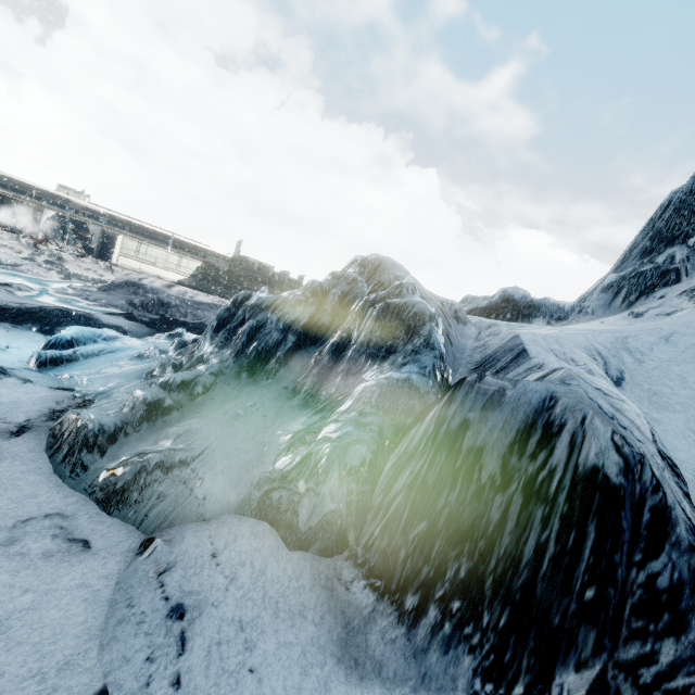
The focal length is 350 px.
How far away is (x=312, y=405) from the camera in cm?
541

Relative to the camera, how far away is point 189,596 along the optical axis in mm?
3270

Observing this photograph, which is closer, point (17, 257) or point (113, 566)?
point (113, 566)

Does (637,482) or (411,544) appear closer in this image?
(637,482)

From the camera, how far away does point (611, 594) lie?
2.57 metres

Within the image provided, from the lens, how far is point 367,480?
4.02 metres

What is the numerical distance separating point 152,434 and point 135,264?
33608 mm

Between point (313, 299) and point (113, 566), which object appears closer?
point (113, 566)

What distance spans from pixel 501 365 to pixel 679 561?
4120 mm

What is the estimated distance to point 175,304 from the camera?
1984 centimetres

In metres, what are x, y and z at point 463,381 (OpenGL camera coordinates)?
(1.23, -0.36, -3.69)

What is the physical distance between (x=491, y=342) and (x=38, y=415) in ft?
29.6

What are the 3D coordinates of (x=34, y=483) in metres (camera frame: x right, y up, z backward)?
(-4.07, -1.77, -4.52)

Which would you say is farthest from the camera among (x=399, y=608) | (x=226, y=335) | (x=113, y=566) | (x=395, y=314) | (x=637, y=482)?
(x=226, y=335)

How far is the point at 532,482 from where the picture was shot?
3.00m

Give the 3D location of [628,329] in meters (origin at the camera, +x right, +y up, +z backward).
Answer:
(8.78, 0.56, -10.88)

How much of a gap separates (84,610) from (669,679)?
4594 millimetres

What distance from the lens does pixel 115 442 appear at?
4.94 m

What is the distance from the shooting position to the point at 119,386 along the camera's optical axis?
23.8 feet

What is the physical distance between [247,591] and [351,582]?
1.03 m

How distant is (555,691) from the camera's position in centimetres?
252

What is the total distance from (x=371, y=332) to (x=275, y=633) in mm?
3847

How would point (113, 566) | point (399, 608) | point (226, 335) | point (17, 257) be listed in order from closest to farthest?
point (399, 608), point (113, 566), point (226, 335), point (17, 257)
